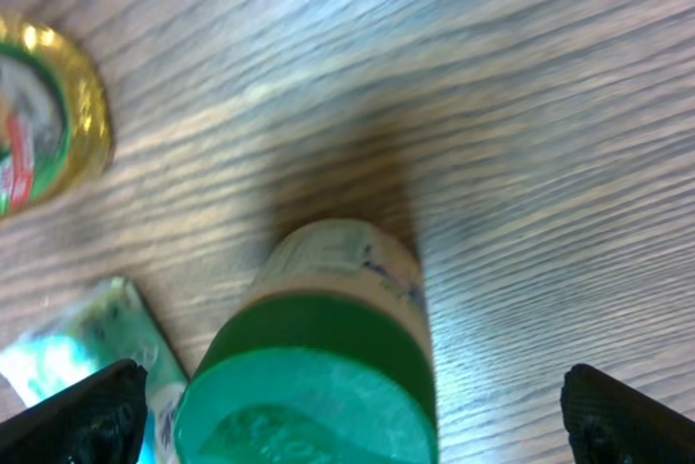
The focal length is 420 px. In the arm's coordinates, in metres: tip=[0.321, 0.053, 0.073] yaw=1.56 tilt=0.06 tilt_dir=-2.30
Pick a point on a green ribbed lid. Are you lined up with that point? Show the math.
Green ribbed lid: pixel (310, 393)
Spot straight below the gripper: (362, 383)
Offset right in the image ≈ -0.011 m
Offset up in the image ≈ 0.001 m
Image right, in the arm's axes = (cos(yaw), sin(yaw)) = (cos(1.56), sin(1.56)) = (0.011, 1.000)
Image up, in the arm's axes = (-sin(yaw), cos(yaw)) = (-1.000, 0.011)
Move = offset right · image right + offset up · image up = -0.011 · (0.011, 1.000) + 0.001 · (-1.000, 0.011) = (-0.001, -0.011) m
New position = tip + move = (0.321, 0.053) + (-0.001, -0.011) = (0.320, 0.042) m
Distance to move = √((-0.001)² + (-0.011)²) = 0.011 m
Lined up (within 0.02 m)? 0.011 < 0.02, so yes
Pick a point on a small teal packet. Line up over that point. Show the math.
Small teal packet: pixel (102, 330)
Spot straight below the gripper: (362, 383)
Offset right in the image ≈ -0.103 m
Offset up in the image ≈ -0.027 m (measured parallel to the ground, though from here the point appears above the landing spot)
Image right, in the arm's axes = (cos(yaw), sin(yaw)) = (cos(1.56), sin(1.56)) = (0.011, 1.000)
Image up, in the arm's axes = (-sin(yaw), cos(yaw)) = (-1.000, 0.011)
Move = offset right · image right + offset up · image up = -0.103 · (0.011, 1.000) + (-0.027) · (-1.000, 0.011) = (0.026, -0.103) m
New position = tip + move = (0.321, 0.053) + (0.026, -0.103) = (0.347, -0.050) m
Distance to move = √(0.026² + (-0.103)²) = 0.106 m
Lined up already (within 0.02 m)? 0.106 ≥ 0.02, so no
